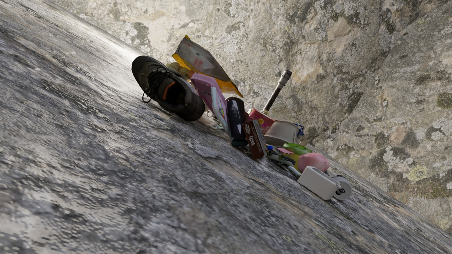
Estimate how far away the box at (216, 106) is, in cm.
91.5
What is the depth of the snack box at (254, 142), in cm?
93.5
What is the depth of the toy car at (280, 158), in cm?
100.3
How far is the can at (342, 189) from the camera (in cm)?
102.2
